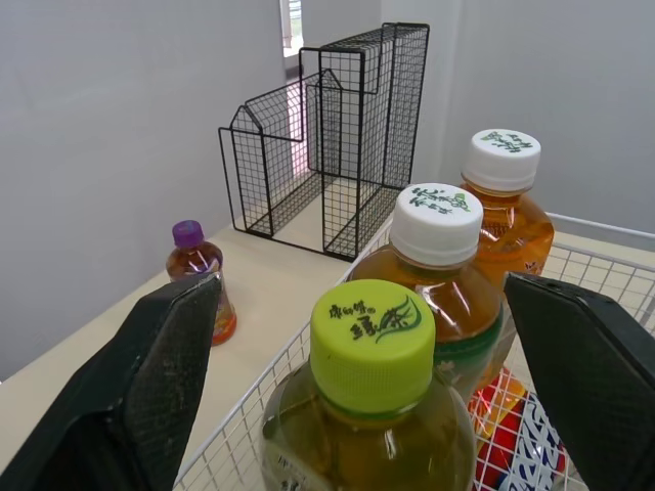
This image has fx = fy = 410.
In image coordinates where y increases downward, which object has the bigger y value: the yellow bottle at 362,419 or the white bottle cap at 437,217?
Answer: the yellow bottle
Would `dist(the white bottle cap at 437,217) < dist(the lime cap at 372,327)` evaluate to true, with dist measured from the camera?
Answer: no
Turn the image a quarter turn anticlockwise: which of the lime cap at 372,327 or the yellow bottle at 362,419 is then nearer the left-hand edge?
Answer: the lime cap
